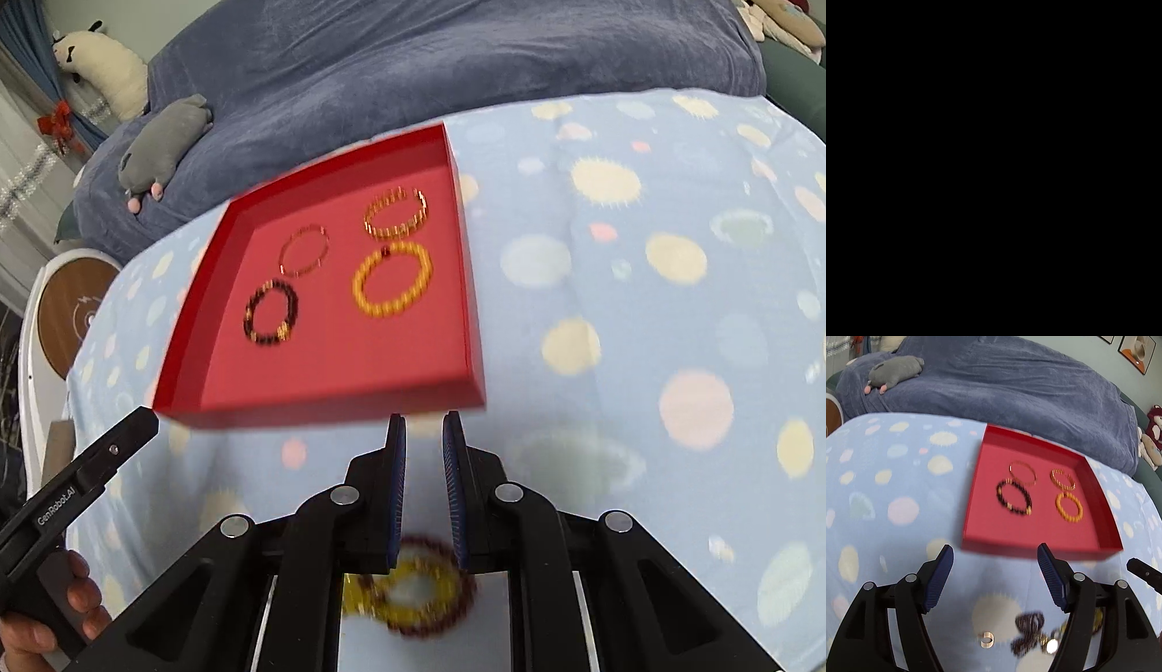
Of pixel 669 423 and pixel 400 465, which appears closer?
pixel 400 465

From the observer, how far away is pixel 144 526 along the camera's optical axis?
0.223m

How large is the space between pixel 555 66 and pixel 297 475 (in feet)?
2.827

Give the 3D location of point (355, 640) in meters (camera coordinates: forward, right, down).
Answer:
(0.142, -0.033, 0.166)

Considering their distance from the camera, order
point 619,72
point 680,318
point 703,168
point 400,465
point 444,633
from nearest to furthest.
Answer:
point 400,465
point 444,633
point 680,318
point 703,168
point 619,72

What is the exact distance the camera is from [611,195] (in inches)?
9.15

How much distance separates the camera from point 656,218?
0.209 metres

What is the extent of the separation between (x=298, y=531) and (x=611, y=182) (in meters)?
0.302

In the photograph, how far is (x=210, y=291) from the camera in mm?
297

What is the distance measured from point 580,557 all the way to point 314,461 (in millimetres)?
176

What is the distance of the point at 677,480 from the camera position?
0.132 meters

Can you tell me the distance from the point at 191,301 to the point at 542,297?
282 mm

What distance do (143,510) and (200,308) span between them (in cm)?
20.1

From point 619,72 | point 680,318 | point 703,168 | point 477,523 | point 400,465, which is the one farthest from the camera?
point 619,72

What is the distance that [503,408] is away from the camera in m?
0.185

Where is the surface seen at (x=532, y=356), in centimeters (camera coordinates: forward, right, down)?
(19.4, 6.7, 1.1)

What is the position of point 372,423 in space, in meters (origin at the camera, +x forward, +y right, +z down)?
(0.205, -0.023, 0.052)

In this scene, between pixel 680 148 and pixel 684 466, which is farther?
pixel 680 148

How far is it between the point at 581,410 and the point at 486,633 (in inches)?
4.95

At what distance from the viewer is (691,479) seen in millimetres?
128

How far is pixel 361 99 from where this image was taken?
26.86 inches

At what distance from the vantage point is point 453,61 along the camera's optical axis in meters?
0.617

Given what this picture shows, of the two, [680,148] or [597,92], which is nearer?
[680,148]
